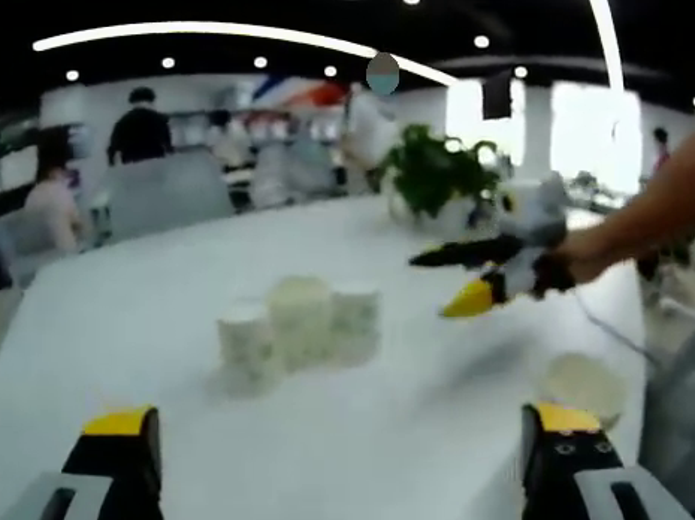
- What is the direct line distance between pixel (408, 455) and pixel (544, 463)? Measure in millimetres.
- 191 millimetres
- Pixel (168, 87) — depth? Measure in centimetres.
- 376.5 centimetres
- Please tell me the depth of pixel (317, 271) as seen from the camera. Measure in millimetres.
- 601 millimetres
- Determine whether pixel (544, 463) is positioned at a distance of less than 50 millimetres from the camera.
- No
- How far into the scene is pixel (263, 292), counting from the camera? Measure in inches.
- 20.3 inches
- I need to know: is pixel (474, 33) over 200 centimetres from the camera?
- Yes
